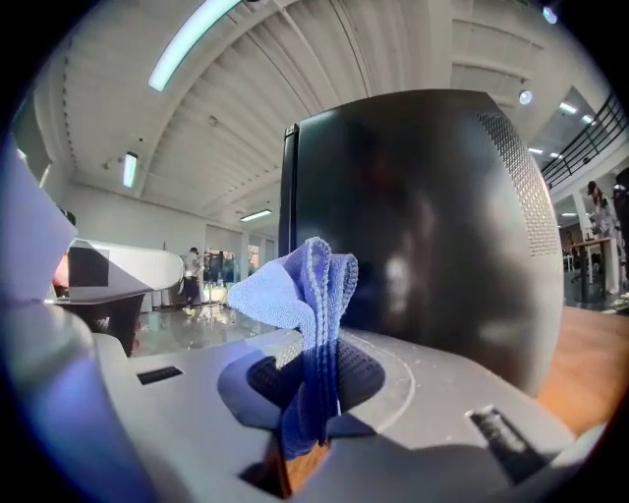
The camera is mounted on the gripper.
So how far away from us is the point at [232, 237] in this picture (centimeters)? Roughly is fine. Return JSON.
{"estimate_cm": 493}
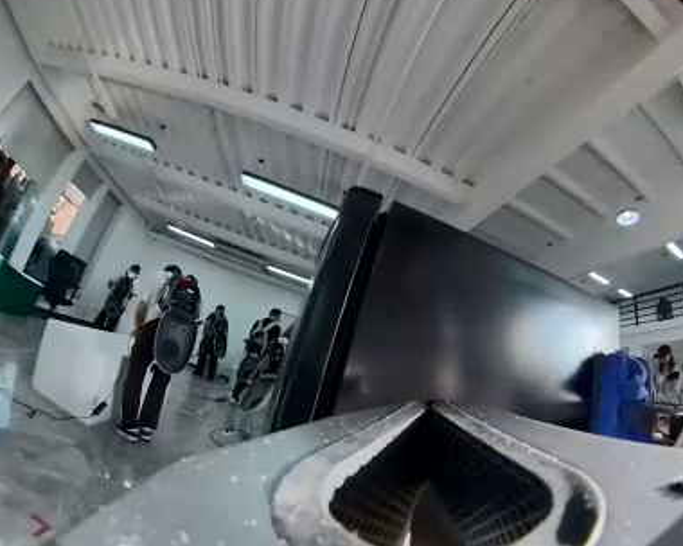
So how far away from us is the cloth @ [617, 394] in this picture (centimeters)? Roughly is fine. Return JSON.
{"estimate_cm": 18}
